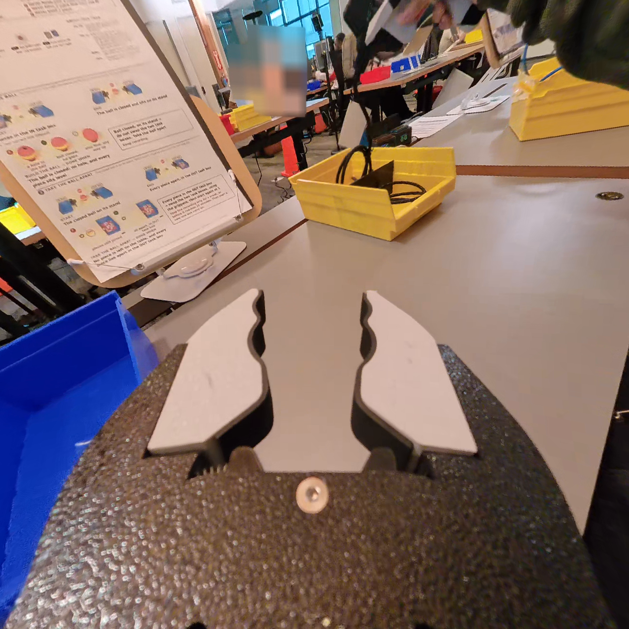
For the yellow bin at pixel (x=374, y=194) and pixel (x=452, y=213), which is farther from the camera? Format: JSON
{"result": "pixel (x=452, y=213)"}
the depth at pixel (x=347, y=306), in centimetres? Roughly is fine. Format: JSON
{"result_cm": 41}
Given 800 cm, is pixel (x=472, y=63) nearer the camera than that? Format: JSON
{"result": true}
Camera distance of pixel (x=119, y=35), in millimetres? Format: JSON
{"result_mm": 431}
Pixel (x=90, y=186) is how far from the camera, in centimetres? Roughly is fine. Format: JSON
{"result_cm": 41}
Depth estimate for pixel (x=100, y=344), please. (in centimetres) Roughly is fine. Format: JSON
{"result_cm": 41}
